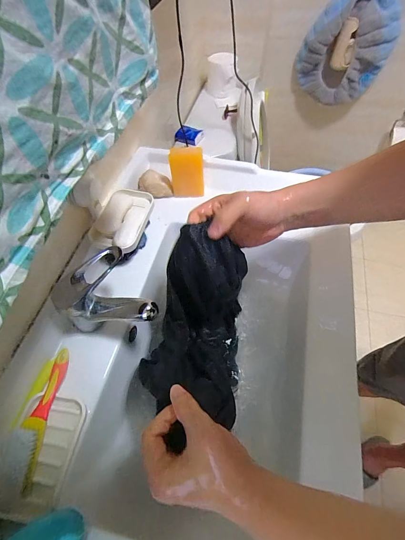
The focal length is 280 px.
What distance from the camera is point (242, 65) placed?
111.1 cm

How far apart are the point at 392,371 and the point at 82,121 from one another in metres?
0.79

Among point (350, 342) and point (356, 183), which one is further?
point (350, 342)

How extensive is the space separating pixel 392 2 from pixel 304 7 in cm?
28.8

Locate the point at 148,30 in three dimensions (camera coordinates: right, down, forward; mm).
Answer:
(-46, -205, 240)

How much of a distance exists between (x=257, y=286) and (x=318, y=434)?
27.3 cm

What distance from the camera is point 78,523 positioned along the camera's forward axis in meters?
0.29

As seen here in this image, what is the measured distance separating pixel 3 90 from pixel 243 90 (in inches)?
33.50

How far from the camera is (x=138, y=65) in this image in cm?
24.1

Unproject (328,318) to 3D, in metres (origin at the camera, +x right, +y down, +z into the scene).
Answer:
(0.224, 0.087, 0.502)

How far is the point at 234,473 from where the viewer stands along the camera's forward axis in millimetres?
245

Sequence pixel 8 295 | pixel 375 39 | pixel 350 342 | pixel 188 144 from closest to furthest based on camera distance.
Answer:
1. pixel 8 295
2. pixel 350 342
3. pixel 188 144
4. pixel 375 39

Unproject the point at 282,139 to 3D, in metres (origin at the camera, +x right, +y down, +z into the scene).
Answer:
(0.393, -0.637, 1.374)

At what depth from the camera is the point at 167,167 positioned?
2.101 ft

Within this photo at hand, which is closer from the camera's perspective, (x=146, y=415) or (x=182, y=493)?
(x=182, y=493)

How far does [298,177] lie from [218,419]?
0.50 meters

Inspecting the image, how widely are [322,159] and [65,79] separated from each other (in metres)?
1.50

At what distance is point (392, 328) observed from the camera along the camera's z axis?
4.199ft

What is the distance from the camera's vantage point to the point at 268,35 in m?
1.07

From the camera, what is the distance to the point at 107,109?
226 mm

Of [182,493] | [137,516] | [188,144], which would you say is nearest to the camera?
[182,493]

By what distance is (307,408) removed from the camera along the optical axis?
44.1 cm

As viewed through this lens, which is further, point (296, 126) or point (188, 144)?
point (296, 126)
